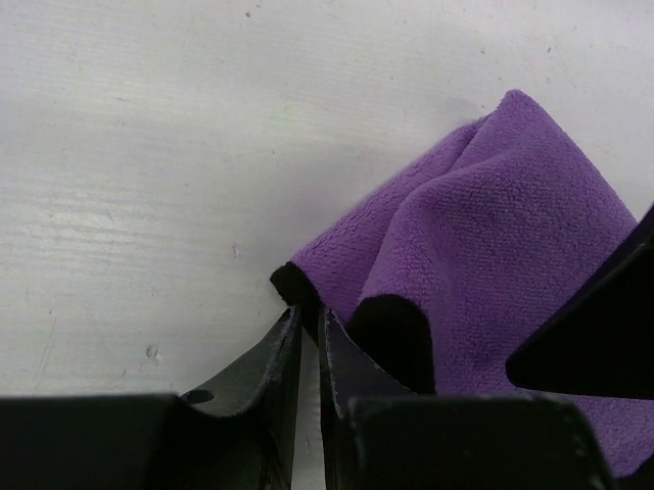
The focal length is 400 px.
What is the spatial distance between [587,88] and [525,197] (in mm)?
116

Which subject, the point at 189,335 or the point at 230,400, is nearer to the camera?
the point at 230,400

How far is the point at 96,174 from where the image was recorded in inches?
5.74

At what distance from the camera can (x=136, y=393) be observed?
0.458 ft

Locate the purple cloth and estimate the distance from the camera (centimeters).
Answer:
[491, 245], 15.9 centimeters

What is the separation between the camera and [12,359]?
131mm

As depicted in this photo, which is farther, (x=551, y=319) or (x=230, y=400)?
(x=551, y=319)

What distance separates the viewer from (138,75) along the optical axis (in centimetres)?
15.5

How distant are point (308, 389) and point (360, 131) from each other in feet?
0.369

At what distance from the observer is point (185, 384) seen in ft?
0.473

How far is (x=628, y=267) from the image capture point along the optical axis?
0.102 m

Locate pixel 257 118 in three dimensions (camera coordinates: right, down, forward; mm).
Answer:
(-32, -54, 166)

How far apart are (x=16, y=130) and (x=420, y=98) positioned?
0.165 metres

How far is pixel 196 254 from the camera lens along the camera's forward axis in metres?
0.152

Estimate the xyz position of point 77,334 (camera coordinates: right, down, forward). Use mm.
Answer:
(-89, 30, 137)

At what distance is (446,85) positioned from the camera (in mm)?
195

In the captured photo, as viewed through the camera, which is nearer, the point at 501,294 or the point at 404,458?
the point at 404,458

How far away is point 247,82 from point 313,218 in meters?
0.064
